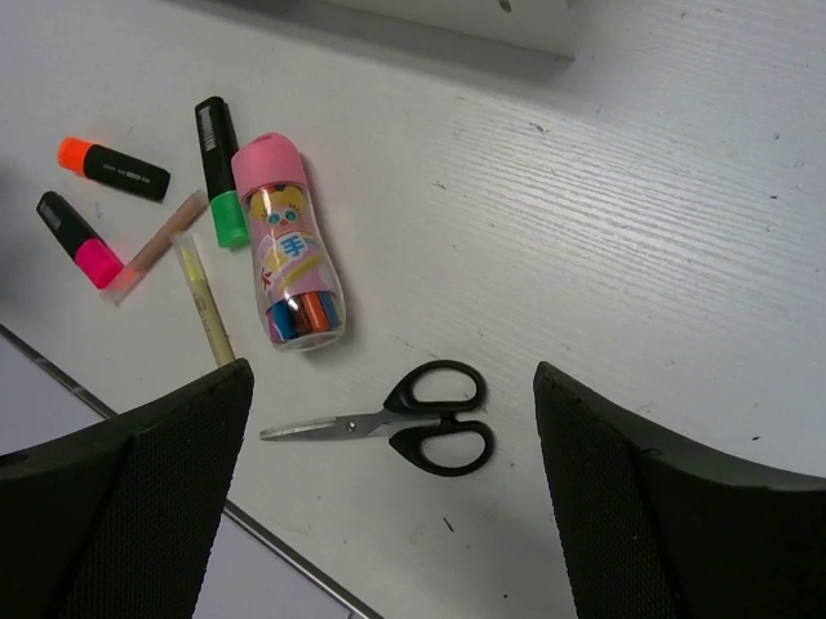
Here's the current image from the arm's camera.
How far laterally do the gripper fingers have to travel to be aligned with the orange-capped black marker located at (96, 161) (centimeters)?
23.7 cm to the left
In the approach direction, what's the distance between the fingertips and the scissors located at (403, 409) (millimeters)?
61 mm
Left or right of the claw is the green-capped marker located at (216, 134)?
left
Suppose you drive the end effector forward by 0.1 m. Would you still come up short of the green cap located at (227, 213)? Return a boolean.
true
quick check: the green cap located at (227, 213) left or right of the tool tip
left
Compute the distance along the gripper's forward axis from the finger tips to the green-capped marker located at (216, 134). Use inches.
9.0 in
